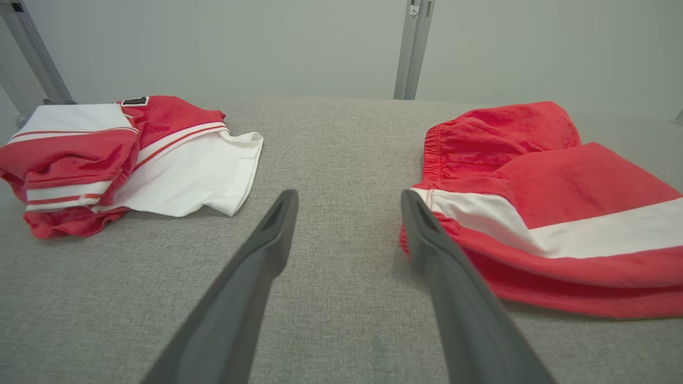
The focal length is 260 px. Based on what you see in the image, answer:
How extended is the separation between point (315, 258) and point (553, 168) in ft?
0.65

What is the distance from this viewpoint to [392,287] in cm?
18.0

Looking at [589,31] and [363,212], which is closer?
[363,212]

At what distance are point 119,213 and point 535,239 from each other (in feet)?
1.04

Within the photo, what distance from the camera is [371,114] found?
38.3 cm

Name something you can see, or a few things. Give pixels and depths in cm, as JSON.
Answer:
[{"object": "shorts", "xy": [561, 213], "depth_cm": 19.1}]

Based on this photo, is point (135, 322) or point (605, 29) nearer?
point (135, 322)

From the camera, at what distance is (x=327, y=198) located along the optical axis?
0.783ft

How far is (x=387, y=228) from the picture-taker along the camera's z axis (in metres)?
0.21

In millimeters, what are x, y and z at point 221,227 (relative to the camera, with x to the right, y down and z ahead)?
(-98, 37, 212)

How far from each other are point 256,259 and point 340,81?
74.1 centimetres

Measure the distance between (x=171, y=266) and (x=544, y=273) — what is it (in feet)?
0.80

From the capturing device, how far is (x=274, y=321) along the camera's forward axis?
0.537 ft

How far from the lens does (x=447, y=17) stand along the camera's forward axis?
66.2 cm

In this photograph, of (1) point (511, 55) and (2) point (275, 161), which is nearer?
(2) point (275, 161)

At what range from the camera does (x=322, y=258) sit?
0.637ft

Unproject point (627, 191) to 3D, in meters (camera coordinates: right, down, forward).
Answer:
(0.222, 0.007, 0.192)

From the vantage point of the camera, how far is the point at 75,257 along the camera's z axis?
188 millimetres
